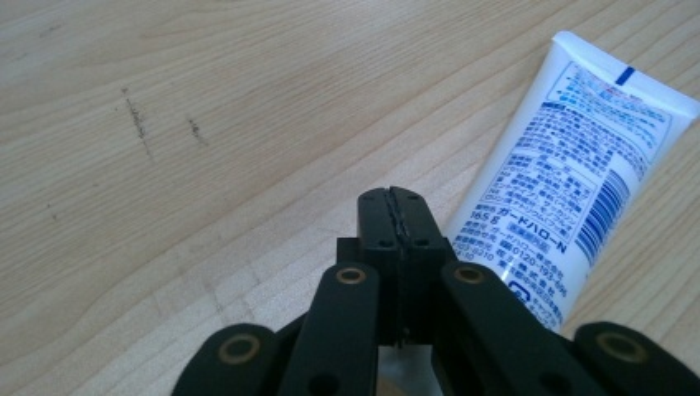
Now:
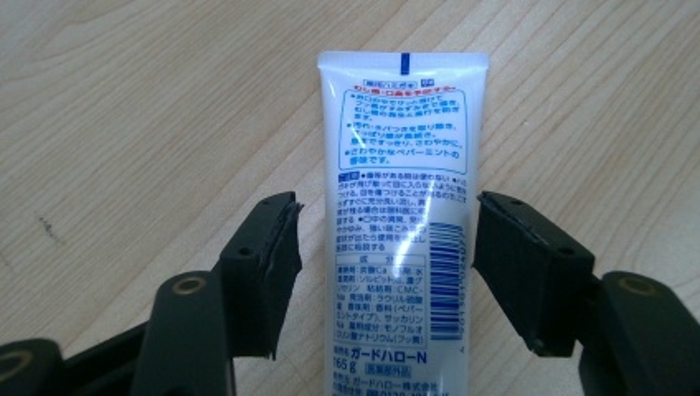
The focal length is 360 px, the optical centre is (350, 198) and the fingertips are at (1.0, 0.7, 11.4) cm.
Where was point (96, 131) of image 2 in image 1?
[259, 61]
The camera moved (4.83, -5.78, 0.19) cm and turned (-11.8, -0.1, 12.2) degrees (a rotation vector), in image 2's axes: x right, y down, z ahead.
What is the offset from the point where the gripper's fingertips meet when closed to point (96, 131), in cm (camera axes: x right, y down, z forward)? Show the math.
Match in image 1: (259, 61)
Lens distortion: small
Without the rotation = (259, 61) rotated by (11.8, 0.1, -12.2) degrees = (212, -6)
Parallax in y = -6 - 131 = -137 px
Pixels from centre = -6 - 198 = -204 px
Depth = (focal length * move down - pixels from centre * move ahead) / parallax = (360 * (-5.78) - (-204) * 0.19) / (-137) = (-2080.8 - (-38.76)) / (-137) = -2042.04 / (-137) = 14.9 cm
Right of the camera = (x - centre x) * depth / focal length = (96 - 350) * 14.9 / 360 = -10.5 cm
Down from the camera = (y - centre y) * depth / focal length = (131 - 198) * 14.9 / 360 = -2.8 cm
Offset = (right, down, depth) - fingertips = (-10.5, -2.8, 14.9) - (1.0, 0.7, 11.4) = (-11.5, -3.5, 3.5) cm
Between the fingers? no
